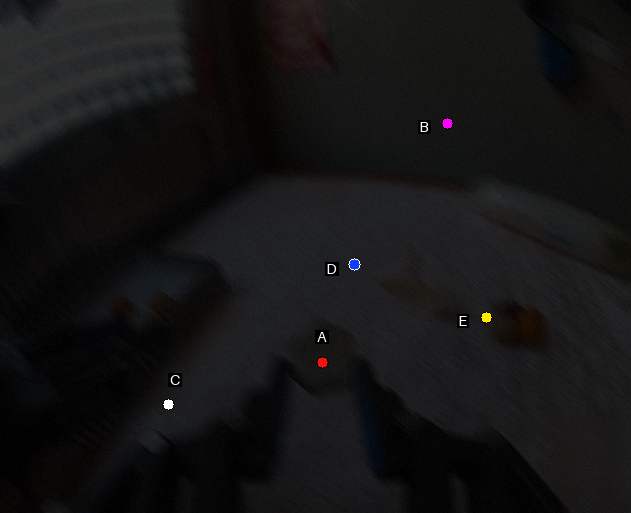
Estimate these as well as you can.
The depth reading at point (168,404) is 7.4 inches.
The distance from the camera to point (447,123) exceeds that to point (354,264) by 11.0 inches.
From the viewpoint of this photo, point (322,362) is 4.3 inches away.
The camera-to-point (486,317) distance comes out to 8.9 inches.
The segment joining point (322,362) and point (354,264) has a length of 8.8 inches.
